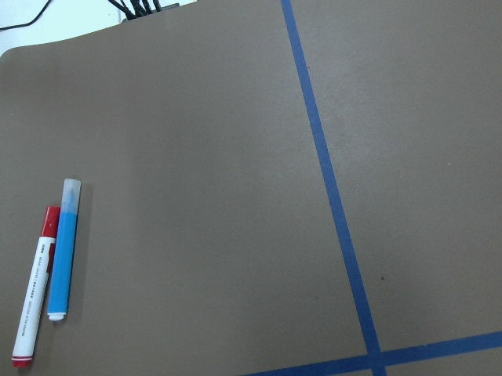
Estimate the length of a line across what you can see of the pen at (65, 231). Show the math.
Actual size ~ 13.3 cm
Endpoints: (56, 321), (71, 180)
Size in the image = sqrt((71 - 56)**2 + (321 - 180)**2) = 142 px
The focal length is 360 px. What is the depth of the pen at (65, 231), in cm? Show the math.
Depth = focal length * actual size / size in the image = 360 * 13.3 / 142 = 33.7 cm
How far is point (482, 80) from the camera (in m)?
0.33
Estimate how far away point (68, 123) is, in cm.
40.3
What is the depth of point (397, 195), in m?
0.31
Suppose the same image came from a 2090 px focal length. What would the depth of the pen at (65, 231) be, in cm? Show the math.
Depth = focal length * actual size / size in the image = 2090 * 13.3 / 142 = 195.8 cm
